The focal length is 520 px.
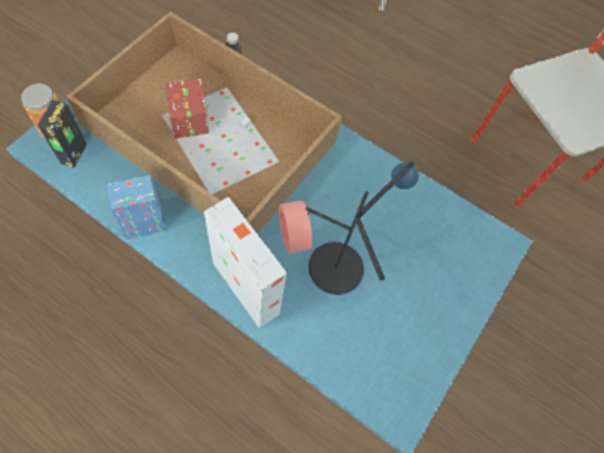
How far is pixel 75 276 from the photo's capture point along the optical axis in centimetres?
211.6

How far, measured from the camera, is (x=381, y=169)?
144.8 cm

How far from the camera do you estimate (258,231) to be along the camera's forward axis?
4.360ft

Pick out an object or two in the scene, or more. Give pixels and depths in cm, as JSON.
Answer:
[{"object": "box", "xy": [187, 108], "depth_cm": 136.2}]

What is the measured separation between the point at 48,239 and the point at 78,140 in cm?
100.6

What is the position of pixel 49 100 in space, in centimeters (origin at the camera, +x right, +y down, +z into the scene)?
(-63.8, -31.9, 128.0)

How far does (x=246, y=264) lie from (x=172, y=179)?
42.0 cm

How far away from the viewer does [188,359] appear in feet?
6.613

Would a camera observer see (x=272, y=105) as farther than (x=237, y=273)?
Yes

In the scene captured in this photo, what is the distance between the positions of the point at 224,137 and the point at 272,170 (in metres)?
0.169

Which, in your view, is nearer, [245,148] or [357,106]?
[245,148]

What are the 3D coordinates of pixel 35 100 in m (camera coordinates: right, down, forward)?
(-0.673, -0.318, 1.274)

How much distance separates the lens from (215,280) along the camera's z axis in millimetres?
1266

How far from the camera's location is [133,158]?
135.7cm

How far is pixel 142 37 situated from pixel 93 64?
136.3cm

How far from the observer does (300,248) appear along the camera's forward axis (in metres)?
1.120

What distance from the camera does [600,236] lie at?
7.941 feet
